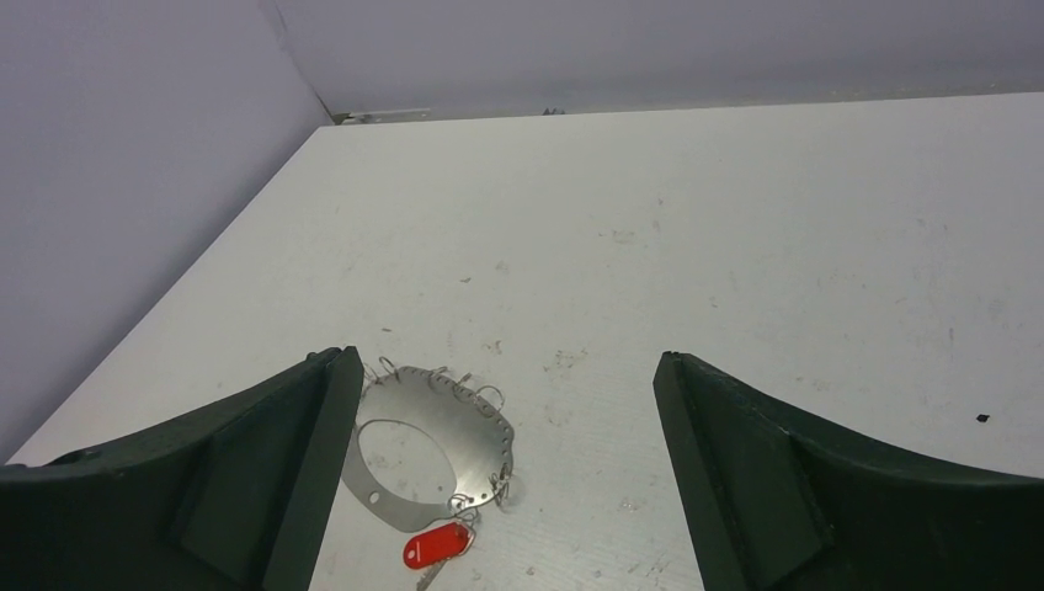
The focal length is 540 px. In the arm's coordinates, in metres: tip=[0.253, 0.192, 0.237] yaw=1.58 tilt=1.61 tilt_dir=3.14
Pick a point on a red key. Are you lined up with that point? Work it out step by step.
Red key: at (436, 544)
Spot straight below the gripper: (643, 579)
Offset right in the image ≈ -0.138 m
Offset up in the image ≈ 0.033 m
Image right, in the arm's axes = (cos(yaw), sin(yaw)) = (cos(1.58), sin(1.58)) = (-0.009, 1.000)
Image up, in the arm's axes = (-sin(yaw), cos(yaw)) = (-1.000, -0.009)
Move = offset right × image right + offset up × image up = -0.138 × (-0.009, 1.000) + 0.033 × (-1.000, -0.009) = (-0.032, -0.138) m
Goal = tip + move = (0.253, 0.192) + (-0.032, -0.138) = (0.221, 0.054) m
Length of the move = √((-0.032)² + (-0.138)²) = 0.142 m
Lined up (within 0.02 m)? 0.142 ≥ 0.02, so no
